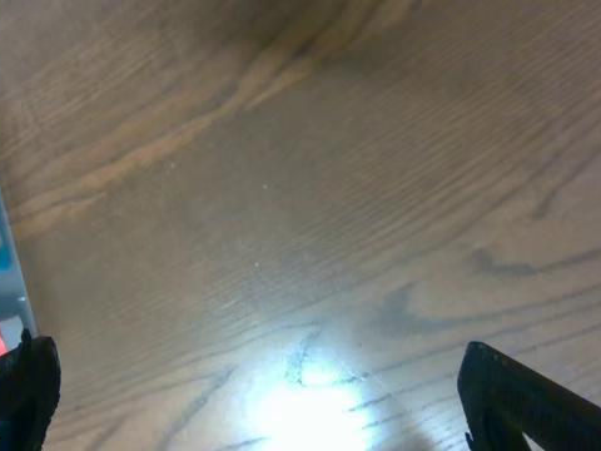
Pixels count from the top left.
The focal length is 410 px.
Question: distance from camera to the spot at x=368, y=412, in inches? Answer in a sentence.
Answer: In camera coordinates, the spot at x=368, y=412 has a depth of 12.9 inches.

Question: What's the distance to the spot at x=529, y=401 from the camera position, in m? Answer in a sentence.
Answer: The z-distance from the camera to the spot at x=529, y=401 is 0.077 metres.

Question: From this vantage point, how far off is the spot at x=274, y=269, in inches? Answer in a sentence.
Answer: Relative to the camera, the spot at x=274, y=269 sits at a depth of 12.9 inches.

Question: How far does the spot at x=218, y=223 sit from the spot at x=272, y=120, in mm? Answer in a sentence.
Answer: The distance separating the spot at x=272, y=120 and the spot at x=218, y=223 is roughly 93 millimetres.

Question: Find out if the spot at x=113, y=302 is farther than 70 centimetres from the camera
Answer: no

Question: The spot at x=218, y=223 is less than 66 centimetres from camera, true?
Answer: yes

